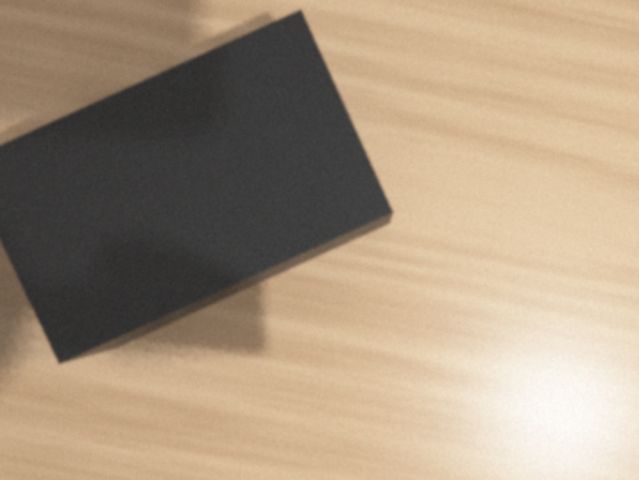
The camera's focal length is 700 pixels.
Query: Who's closer to the camera, the block at column 181, row 190 or pixel column 110, row 61?
Result: the block at column 181, row 190
Query: Who's closer to the camera, pixel column 566, row 160 or pixel column 104, row 176?
Result: pixel column 104, row 176
Query: how far is it pixel column 104, row 176 to the block at column 181, row 190
Result: 1.8 centimetres
